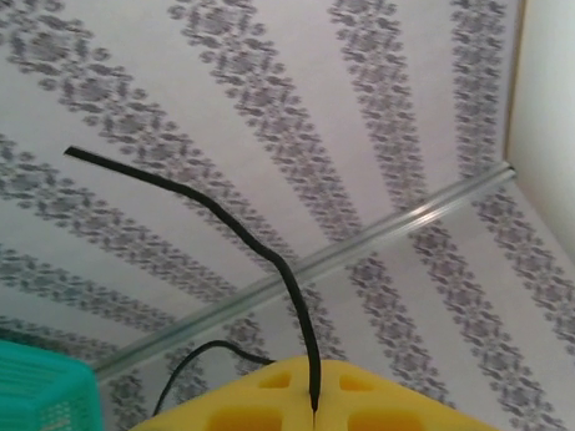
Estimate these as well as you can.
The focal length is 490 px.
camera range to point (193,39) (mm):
461
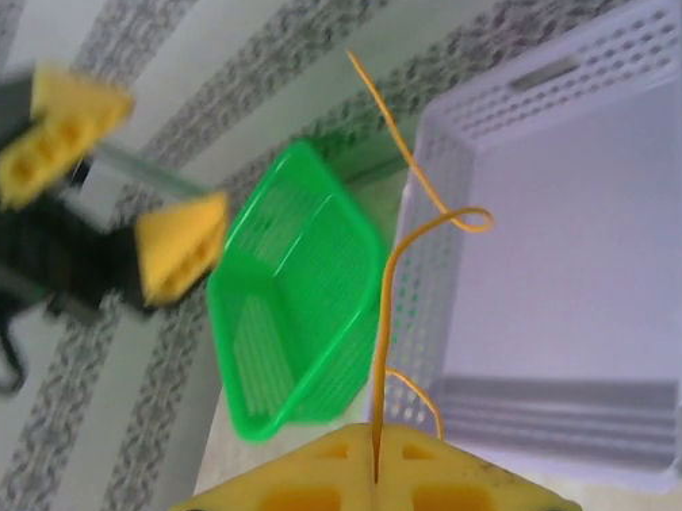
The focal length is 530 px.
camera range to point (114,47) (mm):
654
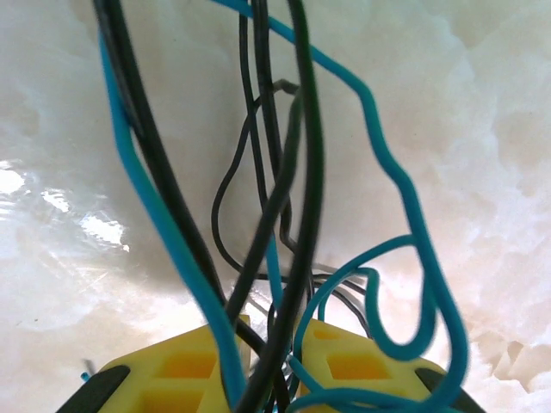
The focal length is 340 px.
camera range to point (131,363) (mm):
65
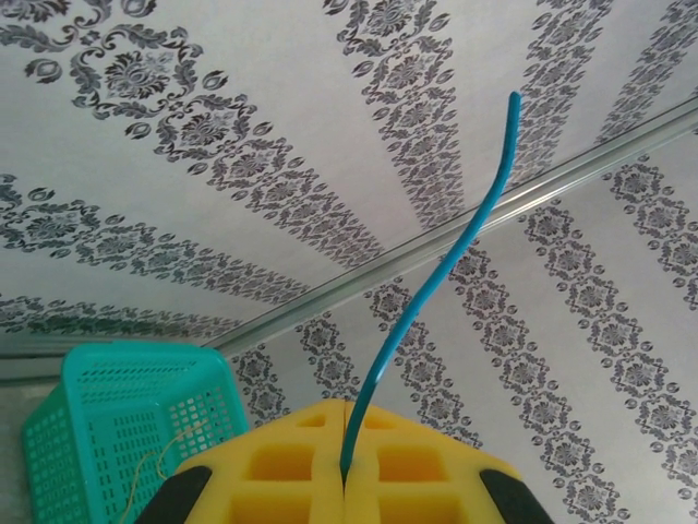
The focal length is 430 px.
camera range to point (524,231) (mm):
656
